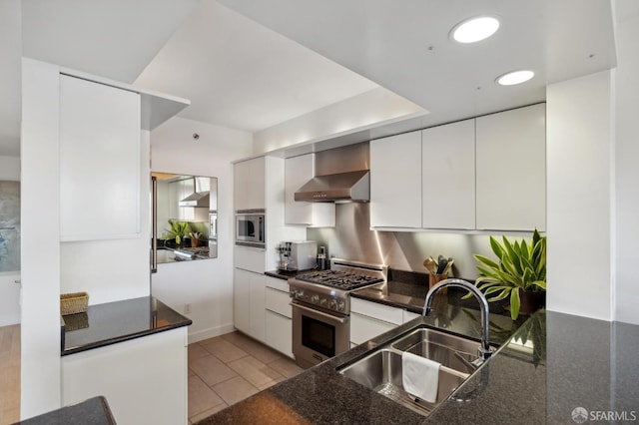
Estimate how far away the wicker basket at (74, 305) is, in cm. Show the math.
Edges: (60, 304), (88, 304)
Physical size ~ 17.7 cm
Apparent size = 88 - 60 = 28 px
Focal length ~ 310 px
Distance = focal length * physical size / apparent size = 310 * 17.7 / 28 = 196.0 cm
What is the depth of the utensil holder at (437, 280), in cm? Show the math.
Edges: (440, 274), (440, 294)
Physical size ~ 15.6 cm
Apparent size = 294 - 274 = 20 px
Distance = focal length * physical size / apparent size = 310 * 15.6 / 20 = 241.8 cm
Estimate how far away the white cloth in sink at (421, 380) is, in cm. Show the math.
Edges: (403, 352), (435, 402)
Physical size ~ 25.5 cm
Apparent size = sqrt((435 - 403)**2 + (402 - 352)**2) = 59 px
Distance = focal length * physical size / apparent size = 310 * 25.5 / 59 = 134.0 cm
